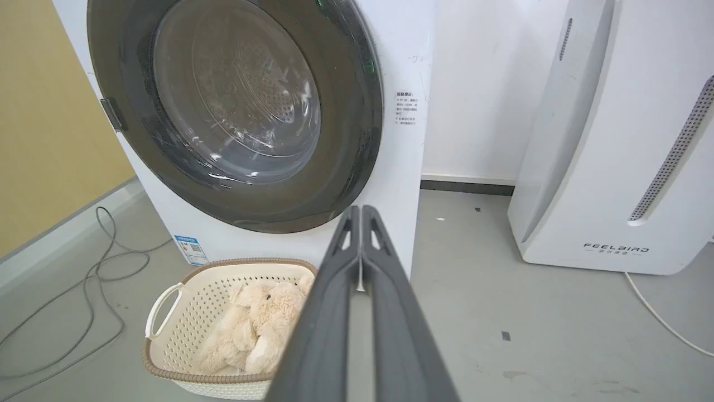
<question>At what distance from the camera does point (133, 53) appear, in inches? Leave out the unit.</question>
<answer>16.7</answer>
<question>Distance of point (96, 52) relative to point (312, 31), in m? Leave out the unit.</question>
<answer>0.363</answer>
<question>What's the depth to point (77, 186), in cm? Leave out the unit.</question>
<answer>94.4</answer>
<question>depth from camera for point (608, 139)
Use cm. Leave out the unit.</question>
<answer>49.6</answer>
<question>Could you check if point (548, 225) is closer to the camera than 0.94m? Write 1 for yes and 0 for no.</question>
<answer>1</answer>
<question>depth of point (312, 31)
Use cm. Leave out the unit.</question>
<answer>33.1</answer>
